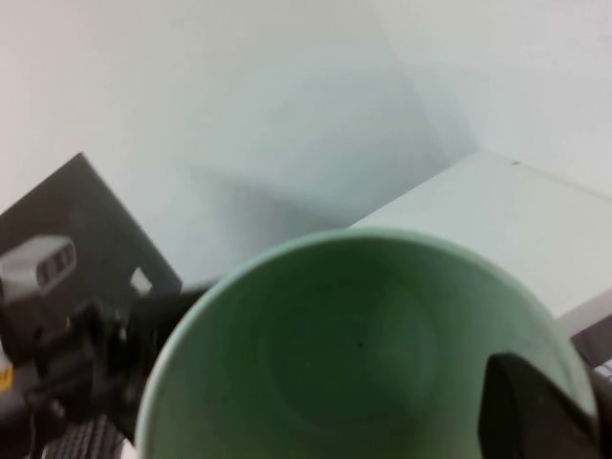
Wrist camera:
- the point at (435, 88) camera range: 1.057 m
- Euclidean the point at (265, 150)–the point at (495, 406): 1.024 m
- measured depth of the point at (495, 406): 0.105 m
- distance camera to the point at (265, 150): 1.105 m
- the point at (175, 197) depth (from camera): 1.106 m
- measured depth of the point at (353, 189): 1.182 m
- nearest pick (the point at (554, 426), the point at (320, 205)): the point at (554, 426)
